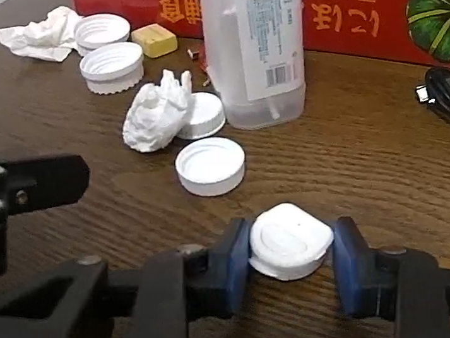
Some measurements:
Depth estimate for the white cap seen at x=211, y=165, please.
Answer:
About 7.9 in.
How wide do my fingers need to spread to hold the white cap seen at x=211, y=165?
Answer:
About 1.2 in.
